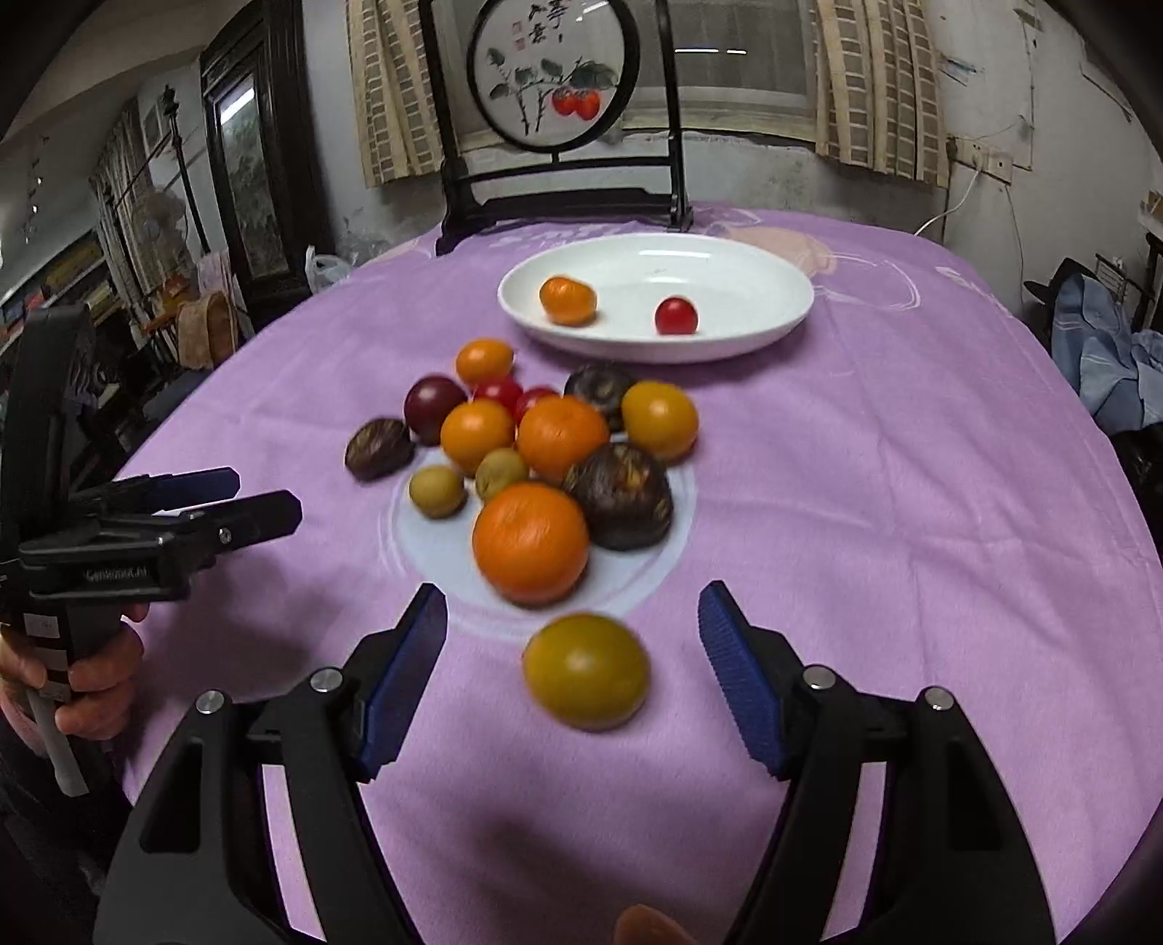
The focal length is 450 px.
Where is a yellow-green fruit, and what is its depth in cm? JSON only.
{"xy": [584, 668], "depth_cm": 12.2}
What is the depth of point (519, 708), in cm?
14.3
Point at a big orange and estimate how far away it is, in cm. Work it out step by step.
Pixel: (530, 544)
Endpoints: (483, 509), (581, 579)
Size in the image = √((581 - 483)² + (579 - 509)²) = 120 px
Actual size ≈ 4.6 cm
Depth = focal length × actual size / size in the image = 450 × 4.6 / 120 = 17.2 cm
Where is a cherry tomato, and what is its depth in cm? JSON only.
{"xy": [675, 315], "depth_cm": 27.9}
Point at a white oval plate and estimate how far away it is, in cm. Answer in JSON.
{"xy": [727, 268], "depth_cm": 38.2}
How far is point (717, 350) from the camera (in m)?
0.251
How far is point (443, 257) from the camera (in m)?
0.549
